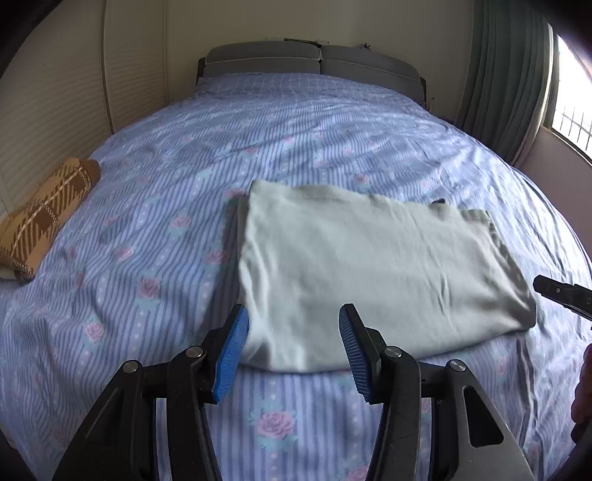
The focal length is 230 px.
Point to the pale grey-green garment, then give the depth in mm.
x=370, y=270, 184 millimeters

